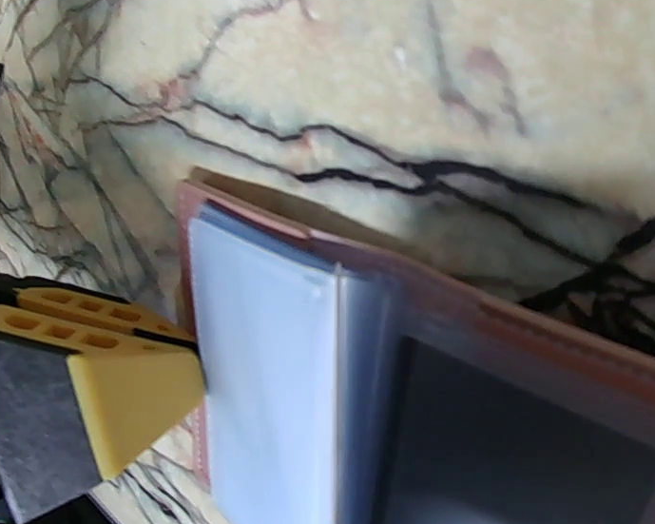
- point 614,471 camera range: 88 mm
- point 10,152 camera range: 323 mm
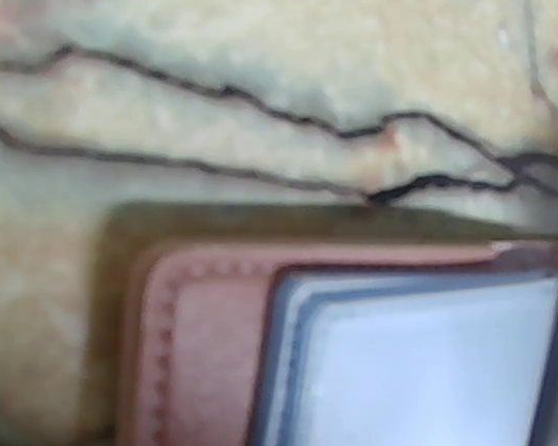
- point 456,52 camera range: 101 mm
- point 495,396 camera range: 104 mm
